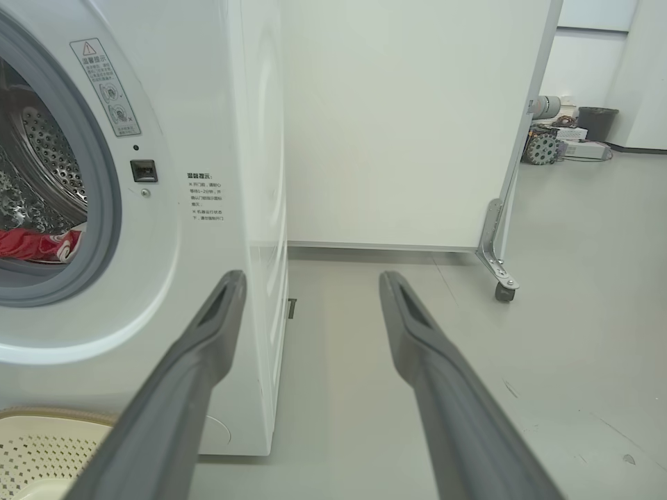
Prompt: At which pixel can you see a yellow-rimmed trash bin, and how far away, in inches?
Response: Not in this picture

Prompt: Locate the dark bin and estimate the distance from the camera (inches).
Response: 597,122, 127.4 in

